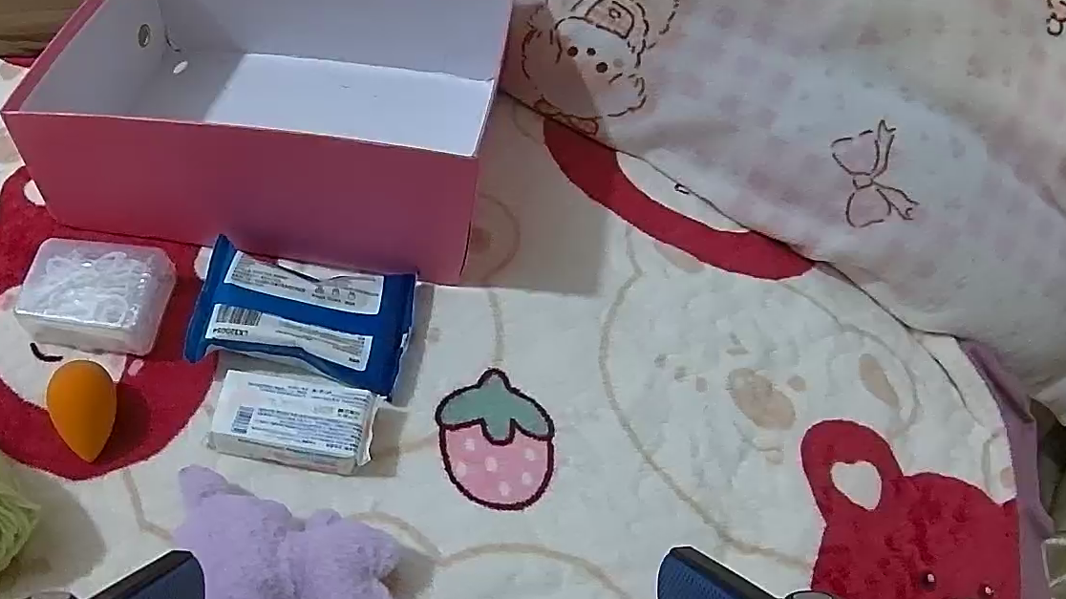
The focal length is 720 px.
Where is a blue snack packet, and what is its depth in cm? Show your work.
Position in the image: (337, 322)
Endpoints: (198, 297), (408, 339)
Span in the image = √((408 − 198)² + (339 − 297)²) = 214 px
Real span ≈ 11.7 cm
Distance from the camera = focal length × real span / span in the image = 720 × 11.7 / 214 = 39.4 cm
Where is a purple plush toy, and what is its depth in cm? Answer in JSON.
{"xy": [274, 567], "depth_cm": 28.5}
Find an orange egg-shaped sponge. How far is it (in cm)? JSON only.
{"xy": [83, 395], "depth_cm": 33.1}
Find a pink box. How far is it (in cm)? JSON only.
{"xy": [289, 97], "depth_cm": 47.9}
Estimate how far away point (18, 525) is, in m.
0.287
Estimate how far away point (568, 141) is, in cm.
47.5
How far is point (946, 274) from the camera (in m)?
0.375
